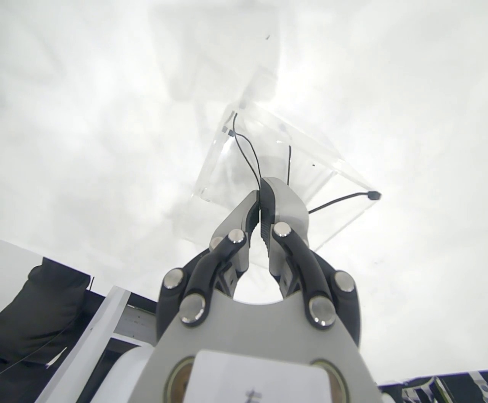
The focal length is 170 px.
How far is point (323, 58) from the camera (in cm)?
9.8
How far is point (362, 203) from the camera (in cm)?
15.0
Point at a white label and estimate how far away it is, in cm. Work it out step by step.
Location: (221, 377)
Opposite edges: (190, 376), (328, 376)
Size in pixels = 328 - 190 = 138 px
Real size ≈ 3.4 cm
Depth = focal length × real size / size in pixels = 170 × 3.4 / 138 = 4.2 cm
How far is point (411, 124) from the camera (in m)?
0.114
